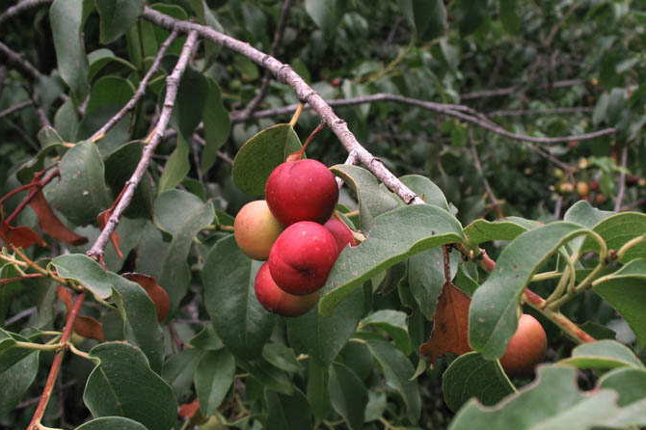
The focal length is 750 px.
range to the spot at pixel [127, 377]	22.6 centimetres
range to the red fruit at [303, 257]	19.5 centimetres
range to the reddish leaf at [449, 324]	21.0 centimetres
range to the cluster of fruit at [292, 236]	19.8 centimetres
range to the spot at pixel [302, 268]	19.7 centimetres
range to the spot at pixel [296, 212]	20.8 centimetres
camera-to-spot at pixel [429, 289] distance	21.4 centimetres
Euclidean distance the spot at pixel [296, 212] to the reddish leaf at [449, 324]	5.3 centimetres
